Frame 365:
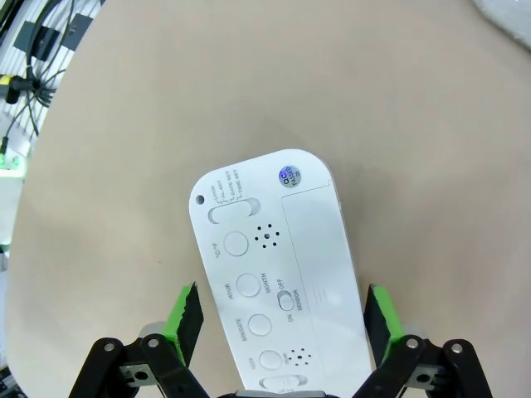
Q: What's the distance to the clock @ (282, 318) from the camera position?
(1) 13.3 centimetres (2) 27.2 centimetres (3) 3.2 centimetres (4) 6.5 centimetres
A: (1)
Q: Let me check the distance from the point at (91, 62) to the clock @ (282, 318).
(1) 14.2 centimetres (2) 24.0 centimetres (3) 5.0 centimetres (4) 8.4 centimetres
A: (2)
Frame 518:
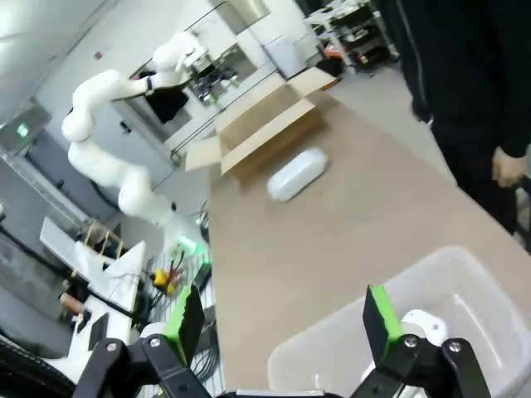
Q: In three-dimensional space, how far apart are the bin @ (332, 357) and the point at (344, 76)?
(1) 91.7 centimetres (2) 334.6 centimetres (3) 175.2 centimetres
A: (2)
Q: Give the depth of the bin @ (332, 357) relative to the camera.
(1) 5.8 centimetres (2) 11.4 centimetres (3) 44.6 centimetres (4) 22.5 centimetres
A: (3)
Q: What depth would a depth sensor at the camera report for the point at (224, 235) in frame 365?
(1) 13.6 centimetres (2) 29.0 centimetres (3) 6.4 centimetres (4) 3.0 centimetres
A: (1)
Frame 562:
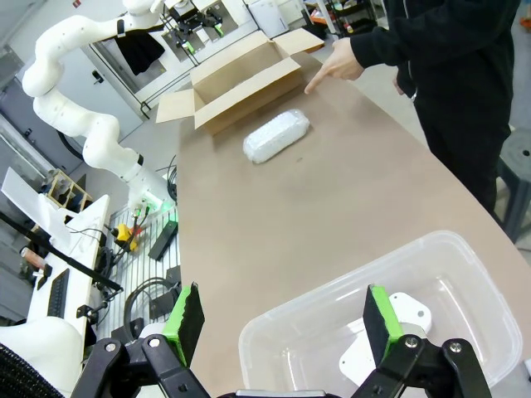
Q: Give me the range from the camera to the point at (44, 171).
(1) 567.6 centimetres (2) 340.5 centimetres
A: (2)
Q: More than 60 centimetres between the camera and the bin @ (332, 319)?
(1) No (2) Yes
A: (1)
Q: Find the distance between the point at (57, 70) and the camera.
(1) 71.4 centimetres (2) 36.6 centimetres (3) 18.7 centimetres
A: (1)
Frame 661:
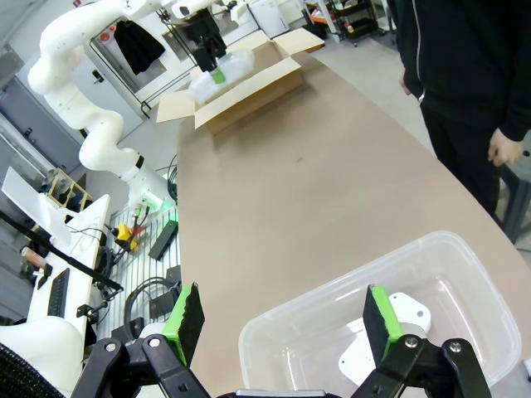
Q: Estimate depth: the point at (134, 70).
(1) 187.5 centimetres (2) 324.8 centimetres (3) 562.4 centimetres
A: (2)
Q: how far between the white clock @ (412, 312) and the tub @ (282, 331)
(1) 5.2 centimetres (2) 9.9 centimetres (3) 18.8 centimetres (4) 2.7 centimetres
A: (3)
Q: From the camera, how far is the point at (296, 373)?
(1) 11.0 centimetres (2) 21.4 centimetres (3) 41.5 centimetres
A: (3)
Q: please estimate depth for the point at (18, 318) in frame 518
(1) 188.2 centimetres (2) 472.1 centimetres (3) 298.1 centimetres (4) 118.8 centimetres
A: (1)
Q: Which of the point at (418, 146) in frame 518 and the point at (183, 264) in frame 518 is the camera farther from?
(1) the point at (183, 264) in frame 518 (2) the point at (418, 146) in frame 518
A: (2)
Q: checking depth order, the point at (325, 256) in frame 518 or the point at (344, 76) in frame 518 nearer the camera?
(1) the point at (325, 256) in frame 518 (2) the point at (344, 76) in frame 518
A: (1)
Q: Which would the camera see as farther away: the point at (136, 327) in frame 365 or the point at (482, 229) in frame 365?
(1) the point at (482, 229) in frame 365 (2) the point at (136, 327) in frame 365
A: (2)
